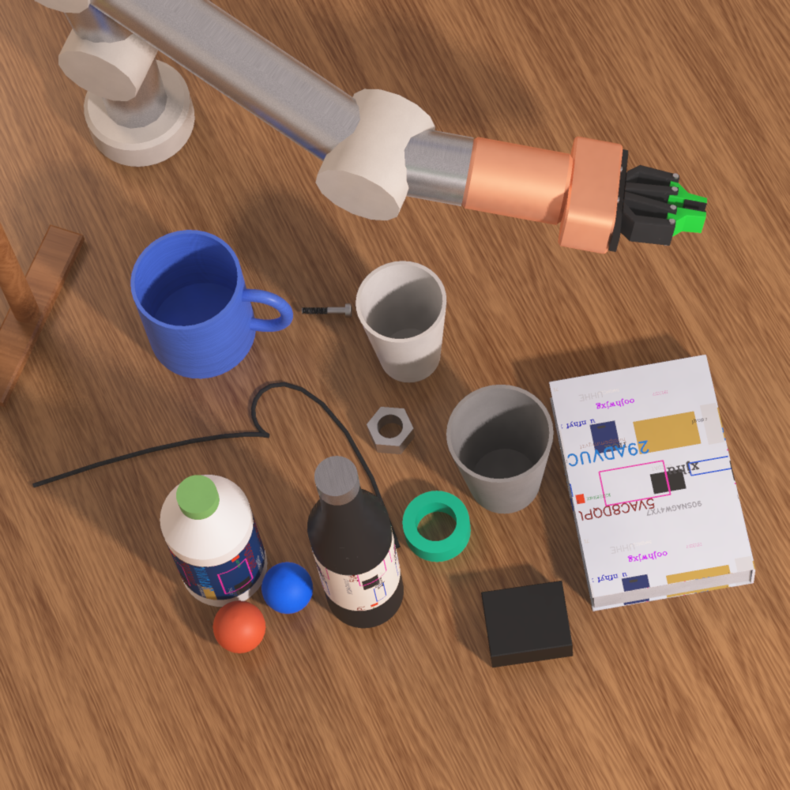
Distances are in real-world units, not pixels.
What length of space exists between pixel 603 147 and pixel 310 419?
0.321m

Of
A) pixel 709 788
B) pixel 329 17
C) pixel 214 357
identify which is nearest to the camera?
pixel 709 788

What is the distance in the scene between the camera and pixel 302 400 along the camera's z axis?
2.100 meters

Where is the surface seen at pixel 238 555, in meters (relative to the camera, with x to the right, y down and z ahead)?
(-0.116, 0.119, 1.959)

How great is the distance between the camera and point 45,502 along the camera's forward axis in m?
2.081

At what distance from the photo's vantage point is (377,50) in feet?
7.313

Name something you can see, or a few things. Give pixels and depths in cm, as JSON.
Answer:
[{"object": "ball", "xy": [287, 588], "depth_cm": 199.5}]

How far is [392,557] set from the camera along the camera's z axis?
6.352 feet

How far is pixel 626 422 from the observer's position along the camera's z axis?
6.685 ft

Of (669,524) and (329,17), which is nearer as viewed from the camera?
(669,524)

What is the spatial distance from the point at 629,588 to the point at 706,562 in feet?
0.203

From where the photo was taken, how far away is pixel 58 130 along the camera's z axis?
7.286 ft

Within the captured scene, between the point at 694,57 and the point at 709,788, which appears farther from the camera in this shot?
the point at 694,57

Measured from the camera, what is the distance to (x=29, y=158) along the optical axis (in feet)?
7.256

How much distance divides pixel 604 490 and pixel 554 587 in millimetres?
86

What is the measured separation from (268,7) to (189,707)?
62.3cm

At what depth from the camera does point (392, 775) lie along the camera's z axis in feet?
6.456

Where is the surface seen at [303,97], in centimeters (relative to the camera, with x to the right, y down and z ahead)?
(-6.8, -22.1, 196.0)
